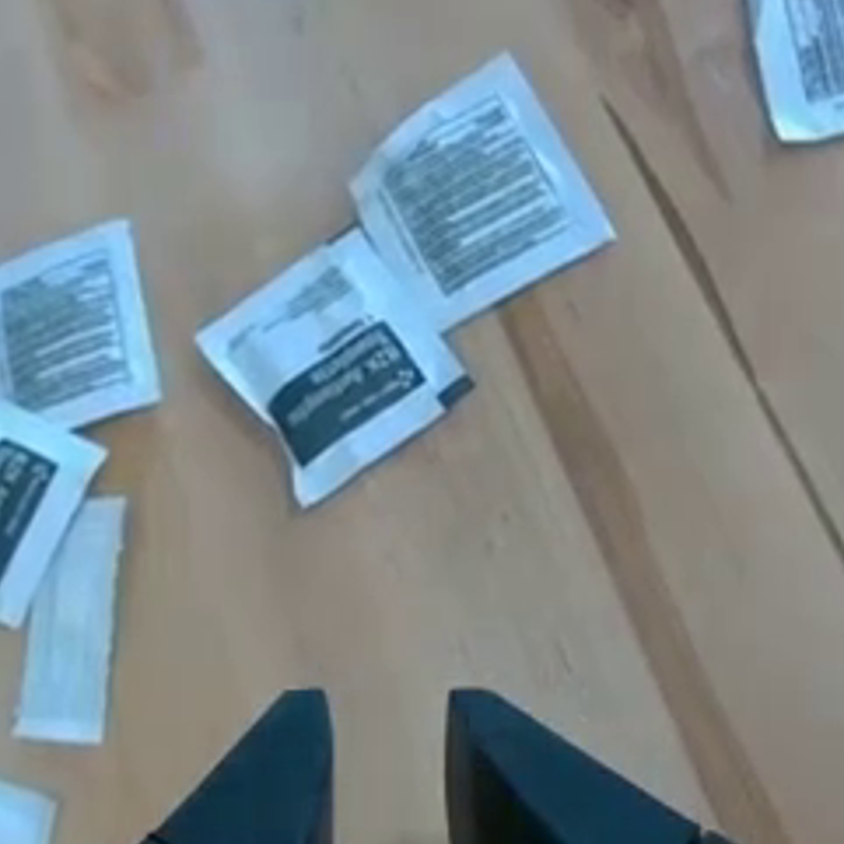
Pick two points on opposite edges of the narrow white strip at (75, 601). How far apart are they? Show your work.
Physical span: about 5.9 cm
Endpoints: (58, 739), (88, 503)
Span in pixels = sqrt((88 - 58)^2 + (739 - 503)^2) = 238 px
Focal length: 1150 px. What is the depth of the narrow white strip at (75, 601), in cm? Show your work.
Depth = focal length * physical span / span in pixels = 1150 * 5.9 / 238 = 28.5 cm
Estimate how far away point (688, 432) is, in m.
0.249
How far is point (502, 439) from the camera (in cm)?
26.2
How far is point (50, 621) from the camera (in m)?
0.287
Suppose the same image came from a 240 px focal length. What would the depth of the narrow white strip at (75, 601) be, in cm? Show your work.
Depth = focal length * physical span / span in pixels = 240 * 5.9 / 238 = 5.9 cm
